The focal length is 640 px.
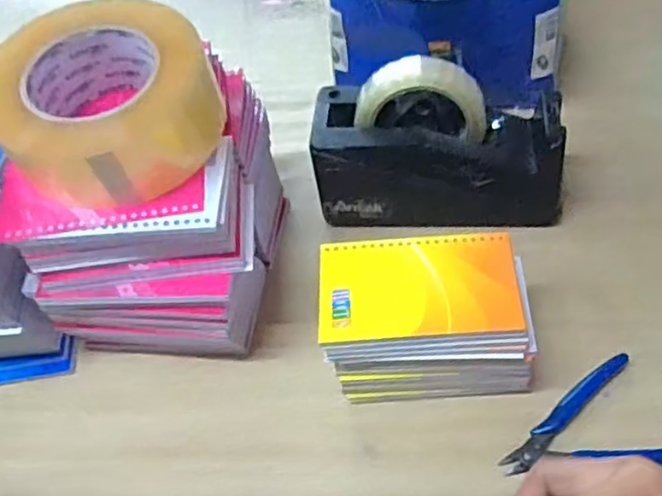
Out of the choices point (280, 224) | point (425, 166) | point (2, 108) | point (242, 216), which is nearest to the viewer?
point (2, 108)

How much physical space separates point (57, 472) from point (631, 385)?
0.42 metres

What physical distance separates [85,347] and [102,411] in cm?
6.7

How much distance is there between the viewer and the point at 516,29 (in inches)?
23.18

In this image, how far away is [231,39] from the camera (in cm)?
78.5

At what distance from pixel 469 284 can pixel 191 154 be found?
20.7cm

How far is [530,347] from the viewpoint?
1.381ft

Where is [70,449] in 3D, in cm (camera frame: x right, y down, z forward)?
(-19.1, 15.0, 48.3)

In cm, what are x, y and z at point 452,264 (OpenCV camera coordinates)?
(8.5, 1.2, 44.1)

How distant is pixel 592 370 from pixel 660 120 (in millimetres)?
295

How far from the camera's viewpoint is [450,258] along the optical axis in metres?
0.45

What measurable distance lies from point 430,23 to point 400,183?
0.509 ft

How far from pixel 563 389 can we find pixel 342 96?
0.999ft

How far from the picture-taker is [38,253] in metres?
0.44

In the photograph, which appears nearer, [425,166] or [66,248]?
[66,248]

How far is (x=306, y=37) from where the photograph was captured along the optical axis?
2.588 ft

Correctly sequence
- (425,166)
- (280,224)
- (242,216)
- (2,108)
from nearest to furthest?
1. (2,108)
2. (242,216)
3. (425,166)
4. (280,224)

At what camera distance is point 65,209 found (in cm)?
43.8

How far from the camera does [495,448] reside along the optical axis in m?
0.44

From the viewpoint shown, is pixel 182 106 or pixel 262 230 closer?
pixel 182 106

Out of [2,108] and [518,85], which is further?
[518,85]

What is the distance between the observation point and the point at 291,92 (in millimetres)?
715

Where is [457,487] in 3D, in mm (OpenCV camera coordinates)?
(87, 165, 420)
